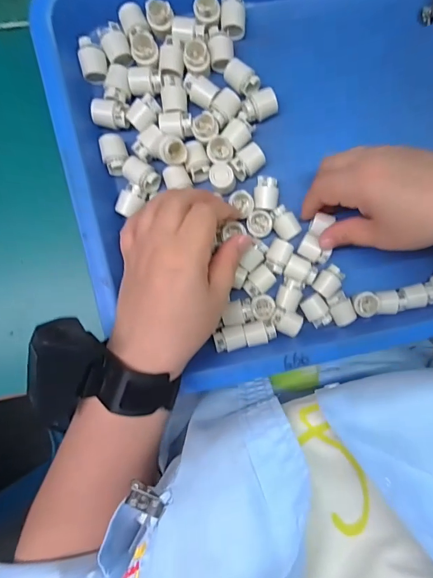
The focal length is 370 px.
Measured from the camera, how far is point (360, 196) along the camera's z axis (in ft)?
0.84

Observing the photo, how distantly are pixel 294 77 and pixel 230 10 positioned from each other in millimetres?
72

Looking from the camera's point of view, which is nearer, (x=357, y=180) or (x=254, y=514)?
(x=254, y=514)

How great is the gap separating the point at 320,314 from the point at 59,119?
0.842ft

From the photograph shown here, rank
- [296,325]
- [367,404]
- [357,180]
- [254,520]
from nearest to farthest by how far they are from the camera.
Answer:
1. [254,520]
2. [367,404]
3. [357,180]
4. [296,325]

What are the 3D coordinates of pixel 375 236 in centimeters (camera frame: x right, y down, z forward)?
(12.1, -3.8, 26.6)

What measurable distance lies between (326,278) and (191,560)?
0.735 feet

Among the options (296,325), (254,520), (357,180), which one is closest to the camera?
(254,520)

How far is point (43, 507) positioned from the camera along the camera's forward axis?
0.979ft

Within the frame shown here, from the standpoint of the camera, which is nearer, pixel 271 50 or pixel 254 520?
pixel 254 520

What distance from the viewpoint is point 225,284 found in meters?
0.28

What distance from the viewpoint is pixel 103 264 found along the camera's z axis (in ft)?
1.01

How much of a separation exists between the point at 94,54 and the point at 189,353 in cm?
25.8

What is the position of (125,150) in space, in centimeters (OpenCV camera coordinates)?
(-7.3, -11.5, 34.1)

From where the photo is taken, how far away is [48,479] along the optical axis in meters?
0.30

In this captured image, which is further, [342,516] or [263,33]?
[263,33]

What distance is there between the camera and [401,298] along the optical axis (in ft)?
1.00

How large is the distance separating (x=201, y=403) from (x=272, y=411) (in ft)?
0.31

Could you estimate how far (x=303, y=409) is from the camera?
0.23 m

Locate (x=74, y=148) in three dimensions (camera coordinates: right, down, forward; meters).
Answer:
(-0.105, -0.106, 0.316)

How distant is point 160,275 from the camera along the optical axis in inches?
9.88

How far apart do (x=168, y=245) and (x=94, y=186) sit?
0.10 metres

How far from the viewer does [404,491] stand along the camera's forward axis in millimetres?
155
